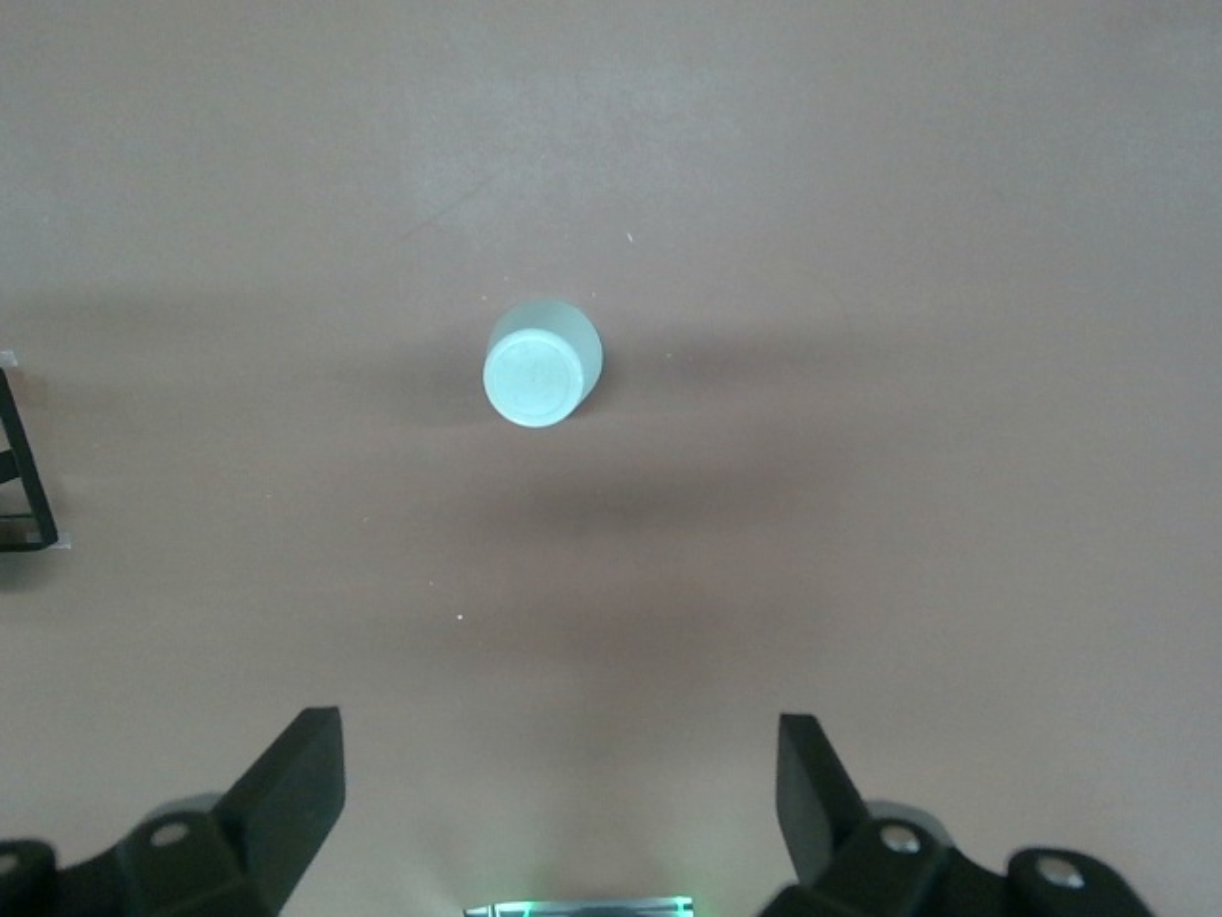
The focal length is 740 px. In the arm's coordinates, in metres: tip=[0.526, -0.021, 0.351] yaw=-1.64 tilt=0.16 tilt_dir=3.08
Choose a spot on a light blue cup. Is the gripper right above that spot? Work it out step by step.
Light blue cup: at (545, 348)
Going straight down, the gripper lands at: (593, 407)
Offset right in the picture ≈ -0.025 m
Offset up in the picture ≈ 0.051 m
Picture right, in the arm's axes = (cos(yaw), sin(yaw)) = (cos(-1.64), sin(-1.64)) = (-0.069, -0.998)
Picture up, in the arm's axes = (-sin(yaw), cos(yaw)) = (0.998, -0.069)
Move = offset right × picture right + offset up × picture up = -0.025 × (-0.069, -0.998) + 0.051 × (0.998, -0.069) = (0.053, 0.021) m
Target = tip + move = (0.526, -0.021) + (0.053, 0.021) = (0.579, 0.000) m
Distance to move = √(0.053² + 0.021²) = 0.057 m
Lined up (within 0.02 m)? 0.057 ≥ 0.02, so no
